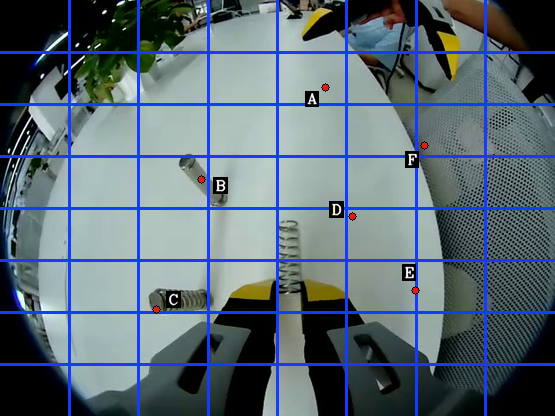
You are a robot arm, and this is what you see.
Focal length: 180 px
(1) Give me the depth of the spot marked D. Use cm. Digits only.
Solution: 14.0
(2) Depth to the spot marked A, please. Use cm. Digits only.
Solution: 22.1
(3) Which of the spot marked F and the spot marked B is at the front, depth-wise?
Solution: spot marked B
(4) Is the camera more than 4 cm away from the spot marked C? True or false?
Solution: true
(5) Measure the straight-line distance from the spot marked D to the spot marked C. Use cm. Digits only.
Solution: 15.0
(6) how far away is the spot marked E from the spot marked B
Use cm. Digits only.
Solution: 18.7
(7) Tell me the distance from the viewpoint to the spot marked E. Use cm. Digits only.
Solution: 10.9
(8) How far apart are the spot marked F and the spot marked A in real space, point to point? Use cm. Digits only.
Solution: 15.6
